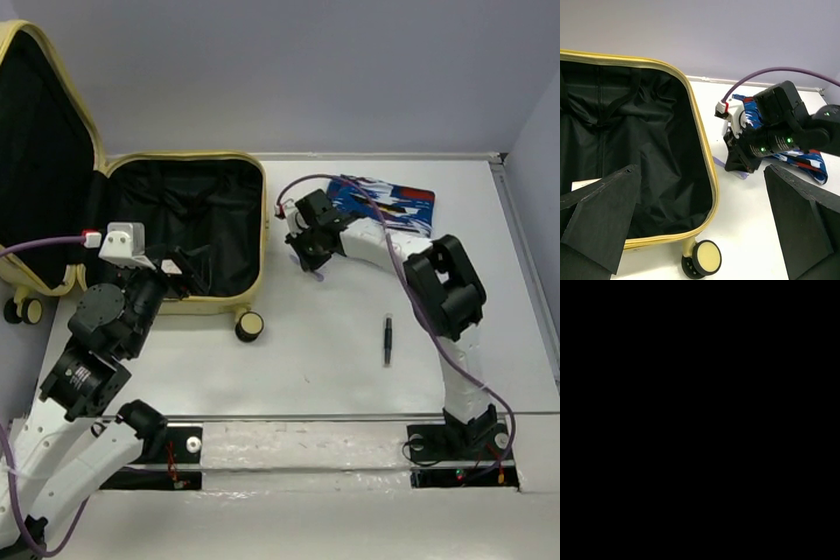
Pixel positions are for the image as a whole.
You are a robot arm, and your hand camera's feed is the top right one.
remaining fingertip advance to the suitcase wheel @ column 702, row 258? 0.2 in
